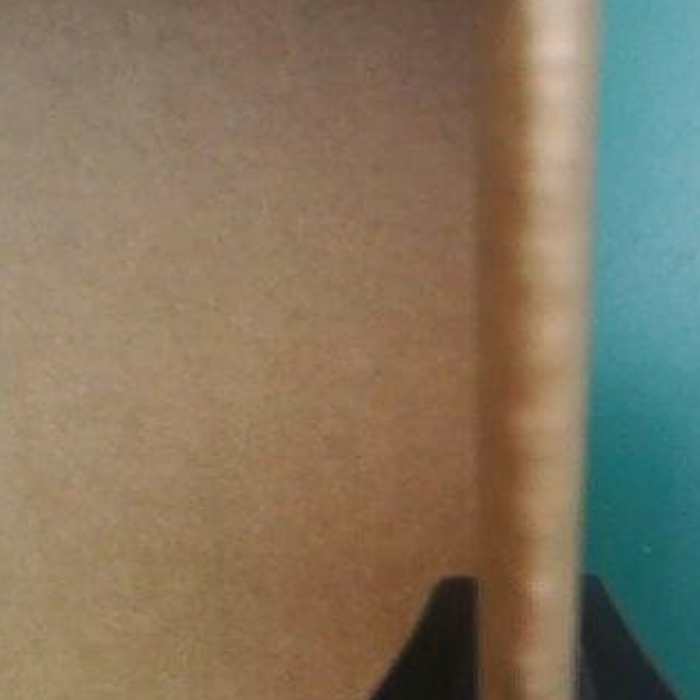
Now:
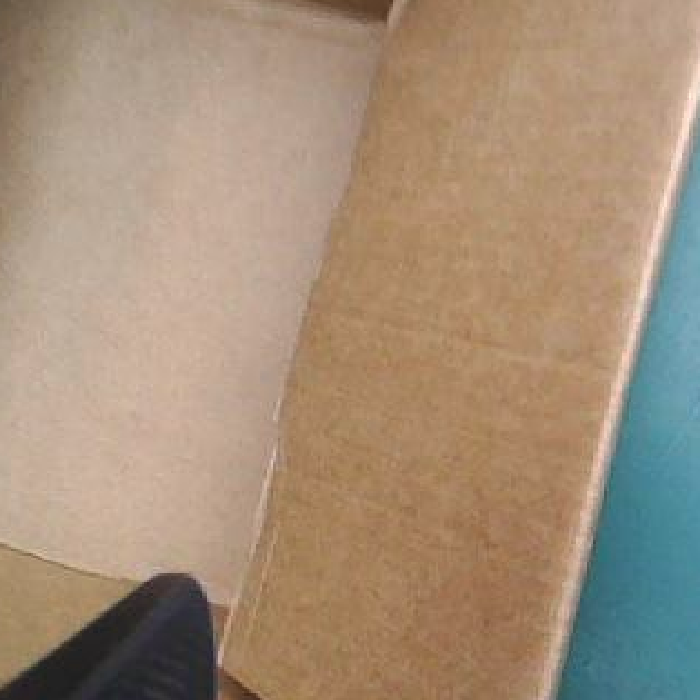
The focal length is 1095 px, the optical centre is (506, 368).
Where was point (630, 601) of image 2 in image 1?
out of view
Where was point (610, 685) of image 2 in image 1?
out of view
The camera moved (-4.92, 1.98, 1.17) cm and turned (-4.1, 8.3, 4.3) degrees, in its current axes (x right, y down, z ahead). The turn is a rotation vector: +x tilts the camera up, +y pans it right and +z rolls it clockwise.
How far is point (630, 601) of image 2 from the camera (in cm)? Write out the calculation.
Match in image 1: out of view, so can't triangulate
Depth by eye ≈ 30.4 cm
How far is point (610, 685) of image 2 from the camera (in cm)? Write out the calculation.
Match in image 1: out of view, so can't triangulate
Depth by eye ≈ 30.3 cm
